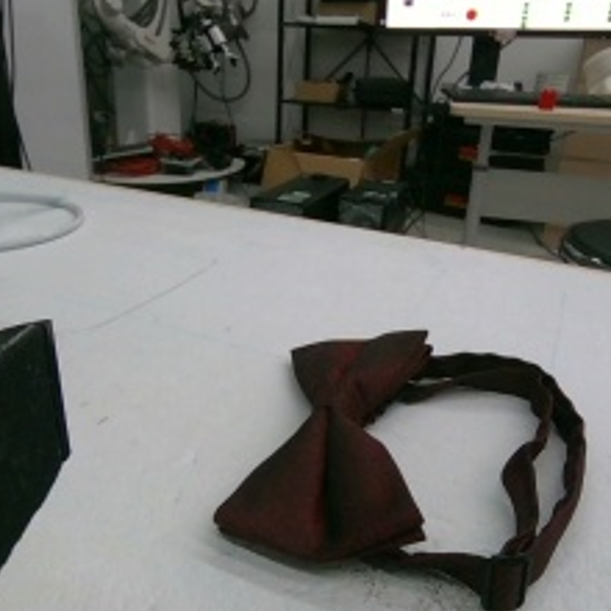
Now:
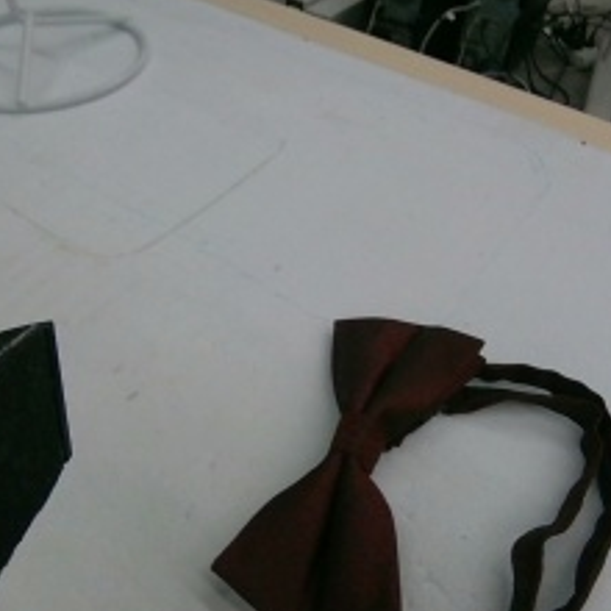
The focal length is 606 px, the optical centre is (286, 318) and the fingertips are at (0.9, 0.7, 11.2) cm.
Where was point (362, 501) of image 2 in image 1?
[354, 435]
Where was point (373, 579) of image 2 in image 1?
[382, 484]
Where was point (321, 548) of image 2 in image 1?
[324, 480]
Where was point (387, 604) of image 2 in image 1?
[402, 495]
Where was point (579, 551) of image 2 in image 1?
[560, 467]
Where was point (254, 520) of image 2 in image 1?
[253, 473]
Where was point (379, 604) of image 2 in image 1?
[394, 497]
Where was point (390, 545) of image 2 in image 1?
[390, 460]
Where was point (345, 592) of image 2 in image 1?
[359, 500]
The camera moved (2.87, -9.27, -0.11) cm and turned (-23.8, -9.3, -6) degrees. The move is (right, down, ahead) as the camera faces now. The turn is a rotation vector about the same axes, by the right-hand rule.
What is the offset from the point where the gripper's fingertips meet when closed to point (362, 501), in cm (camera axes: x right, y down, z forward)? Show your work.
Same point in image 1: (354, 435)
Lens distortion: small
Corrected for the turn = (354, 435) rotated by (23.8, 9.3, 6) degrees = (459, 191)
Parallax in y = 191 - 501 = -310 px
Pixels from centre = 191 - 318 = -127 px
Depth = (focal length * move down - pixels from centre * move ahead) / parallax = (606 * (-9.27) - (-127) * (-0.11)) / (-310) = (-5617.62 - 13.97) / (-310) = -5631.59 / (-310) = 18.2 cm
Right of the camera = (x - centre x) * depth / focal length = (362 - 286) * 18.2 / 606 = 2.3 cm
Down from the camera = (y - centre y) * depth / focal length = (501 - 318) * 18.2 / 606 = 5.5 cm
From the fingertips = (right, down, depth) - fingertips = (2.3, 5.5, 18.2) - (0.9, 0.7, 11.2) = (1.4, 4.8, 7.0) cm
Would closing now pinch that exact spot? no
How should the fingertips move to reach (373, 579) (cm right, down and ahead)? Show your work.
Same point in image 1: (382, 484)
Lens distortion: small
Corrected for the turn = (382, 484) rotated by (23.8, 9.3, 6) degrees = (478, 243)
Parallax in y = 243 - 579 = -336 px
Pixels from centre = 243 - 318 = -75 px
Depth = (focal length * move down - pixels from centre * move ahead) / parallax = (606 * (-9.27) - (-75) * (-0.11)) / (-336) = (-5617.62 - 8.25) / (-336) = -5625.87 / (-336) = 16.7 cm
Right of the camera = (x - centre x) * depth / focal length = (373 - 286) * 16.7 / 606 = 2.4 cm
Down from the camera = (y - centre y) * depth / focal length = (579 - 318) * 16.7 / 606 = 7.2 cm
From the fingertips = (right, down, depth) - fingertips = (2.4, 7.2, 16.7) - (0.9, 0.7, 11.2) = (1.5, 6.5, 5.5) cm
Would closing now pinch that exact spot? no
